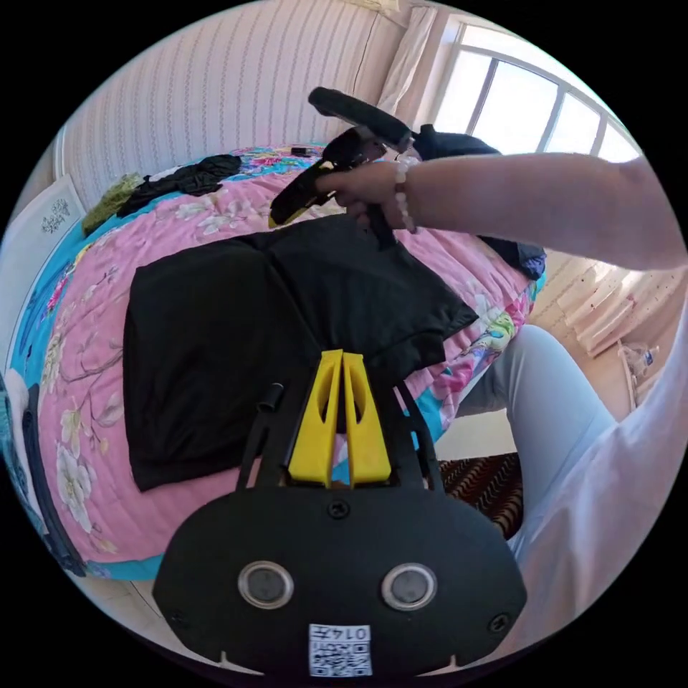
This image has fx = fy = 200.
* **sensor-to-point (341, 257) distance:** 295 millimeters
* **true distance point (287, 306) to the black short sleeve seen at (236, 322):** 62 millimeters
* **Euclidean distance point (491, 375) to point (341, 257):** 410 millimeters
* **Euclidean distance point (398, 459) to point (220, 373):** 185 millimeters
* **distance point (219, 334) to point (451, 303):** 321 millimeters
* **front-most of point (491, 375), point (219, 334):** point (219, 334)
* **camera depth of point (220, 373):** 178 millimeters
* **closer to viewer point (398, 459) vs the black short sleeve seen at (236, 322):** point (398, 459)
